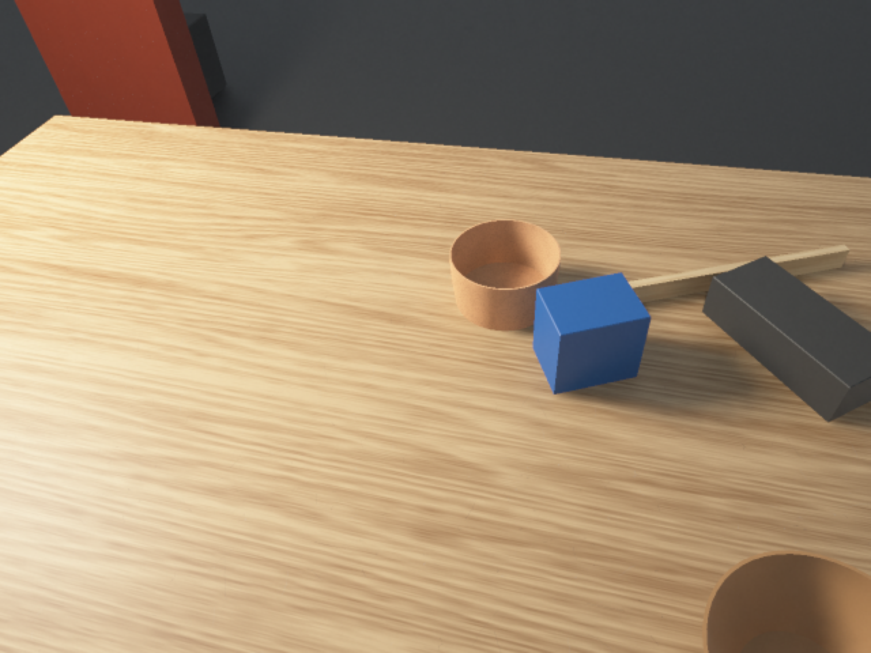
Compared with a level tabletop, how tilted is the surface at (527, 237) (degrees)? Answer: 87°
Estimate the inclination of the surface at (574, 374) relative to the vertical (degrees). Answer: 0°
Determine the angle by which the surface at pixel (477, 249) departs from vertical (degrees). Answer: 4°
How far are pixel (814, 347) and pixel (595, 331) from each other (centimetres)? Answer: 19.0 cm
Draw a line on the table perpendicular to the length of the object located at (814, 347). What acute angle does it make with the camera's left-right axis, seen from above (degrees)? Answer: 22°
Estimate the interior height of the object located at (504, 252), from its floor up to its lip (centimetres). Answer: 5.5 cm
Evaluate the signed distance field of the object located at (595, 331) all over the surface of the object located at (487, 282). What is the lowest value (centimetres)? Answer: 2.4 cm
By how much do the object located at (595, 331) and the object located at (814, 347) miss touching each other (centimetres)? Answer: 9.9 cm
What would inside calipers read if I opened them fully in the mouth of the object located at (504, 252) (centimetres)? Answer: 10.8 cm
